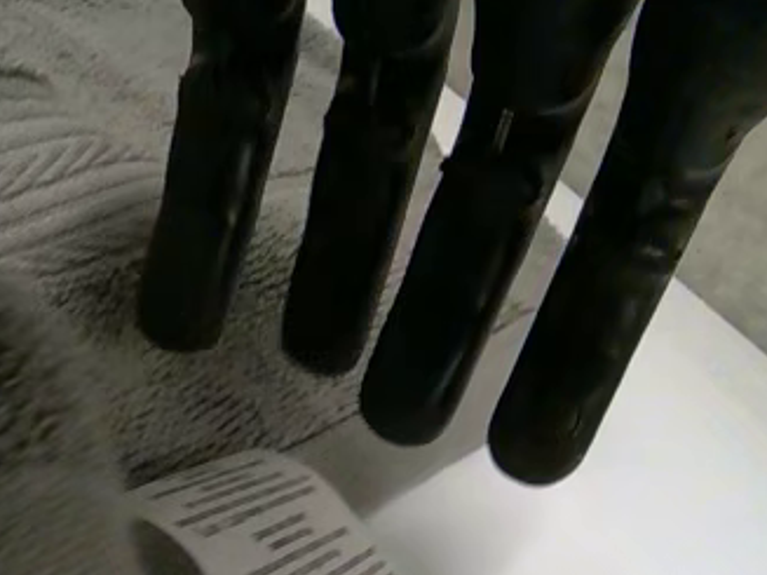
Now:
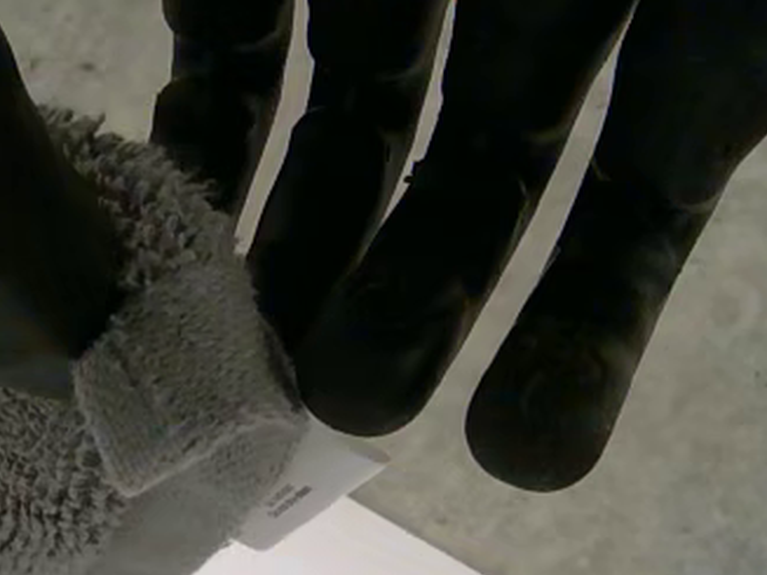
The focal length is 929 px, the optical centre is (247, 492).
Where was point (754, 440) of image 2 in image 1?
out of view
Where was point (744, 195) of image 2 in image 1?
out of view
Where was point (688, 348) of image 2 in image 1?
out of view
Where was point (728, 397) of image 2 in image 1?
out of view
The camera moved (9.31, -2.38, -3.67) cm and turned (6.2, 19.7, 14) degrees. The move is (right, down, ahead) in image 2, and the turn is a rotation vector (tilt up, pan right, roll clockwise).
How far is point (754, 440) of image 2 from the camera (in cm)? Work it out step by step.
Match in image 1: out of view, so can't triangulate
Depth ~ 58.8 cm
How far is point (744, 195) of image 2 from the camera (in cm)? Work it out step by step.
Match in image 1: out of view, so can't triangulate
Depth ~ 55.1 cm
